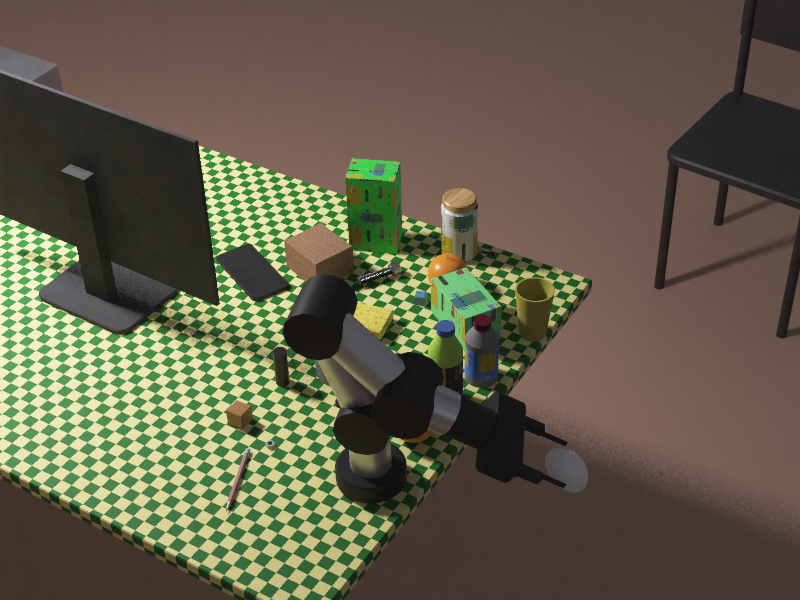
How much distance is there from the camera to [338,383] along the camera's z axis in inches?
80.14

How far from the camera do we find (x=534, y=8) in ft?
17.636

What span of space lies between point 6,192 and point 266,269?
50.3cm

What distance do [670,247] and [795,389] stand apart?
0.676 metres

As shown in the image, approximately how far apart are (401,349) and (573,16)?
318.3 cm

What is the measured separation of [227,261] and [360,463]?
2.143 feet

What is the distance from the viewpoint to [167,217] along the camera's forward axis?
2341mm

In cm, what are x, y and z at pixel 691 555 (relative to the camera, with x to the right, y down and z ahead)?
(68.3, 59.8, 324.1)

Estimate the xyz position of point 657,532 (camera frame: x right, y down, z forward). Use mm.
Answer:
(613, 554, 3298)

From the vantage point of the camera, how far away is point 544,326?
242.8 cm

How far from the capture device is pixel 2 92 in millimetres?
2408

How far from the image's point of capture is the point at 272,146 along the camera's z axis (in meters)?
4.650

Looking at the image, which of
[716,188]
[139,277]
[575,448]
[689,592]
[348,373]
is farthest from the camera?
[716,188]

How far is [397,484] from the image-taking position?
2.150 meters

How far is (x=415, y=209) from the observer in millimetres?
4349

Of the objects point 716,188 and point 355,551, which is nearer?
point 355,551

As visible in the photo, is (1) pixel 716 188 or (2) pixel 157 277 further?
(1) pixel 716 188
